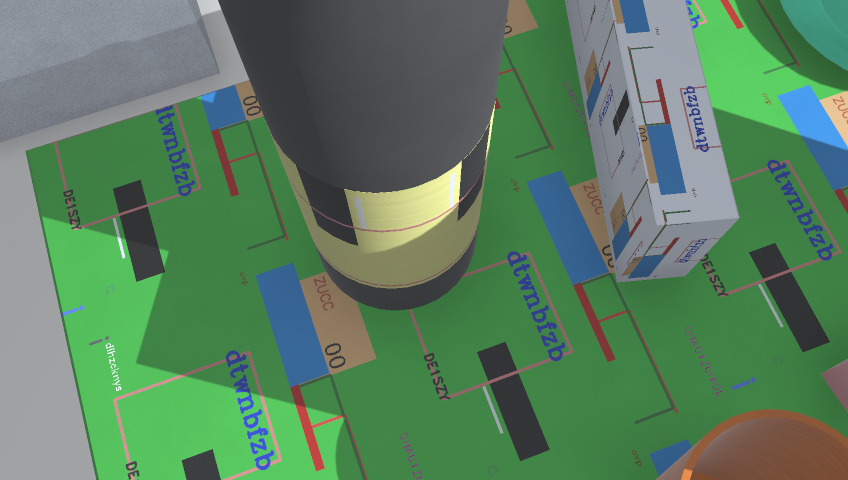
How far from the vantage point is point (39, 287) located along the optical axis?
137.6 cm

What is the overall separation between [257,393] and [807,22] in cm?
37.9

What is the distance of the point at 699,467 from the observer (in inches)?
15.30

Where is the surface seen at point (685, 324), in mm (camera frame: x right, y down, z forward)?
(138, 45, 431)

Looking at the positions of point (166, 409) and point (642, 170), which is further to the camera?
point (166, 409)

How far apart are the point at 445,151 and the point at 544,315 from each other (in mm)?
181

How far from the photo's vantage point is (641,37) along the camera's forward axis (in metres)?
0.393

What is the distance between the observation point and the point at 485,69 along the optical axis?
0.821ft

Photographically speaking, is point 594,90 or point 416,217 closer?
point 416,217

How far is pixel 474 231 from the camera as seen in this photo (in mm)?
400

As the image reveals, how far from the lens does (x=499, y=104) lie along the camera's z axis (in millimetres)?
478

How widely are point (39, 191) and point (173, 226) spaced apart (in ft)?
0.267

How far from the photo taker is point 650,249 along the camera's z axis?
391mm

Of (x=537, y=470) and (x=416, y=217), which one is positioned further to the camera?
(x=537, y=470)

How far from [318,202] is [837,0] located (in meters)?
0.368

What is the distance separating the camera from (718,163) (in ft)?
1.212

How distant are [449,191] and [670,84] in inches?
5.54

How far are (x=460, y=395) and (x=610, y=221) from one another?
123 mm

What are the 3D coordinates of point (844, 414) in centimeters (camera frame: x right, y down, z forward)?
(21.3, 8.8, 41.3)

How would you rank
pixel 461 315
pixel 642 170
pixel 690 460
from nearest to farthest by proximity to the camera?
pixel 690 460
pixel 642 170
pixel 461 315

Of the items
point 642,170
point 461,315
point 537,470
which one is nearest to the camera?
point 642,170

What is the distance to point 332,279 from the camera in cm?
43.6

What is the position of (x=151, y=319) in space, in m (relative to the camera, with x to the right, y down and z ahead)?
(-0.145, 0.042, 0.435)
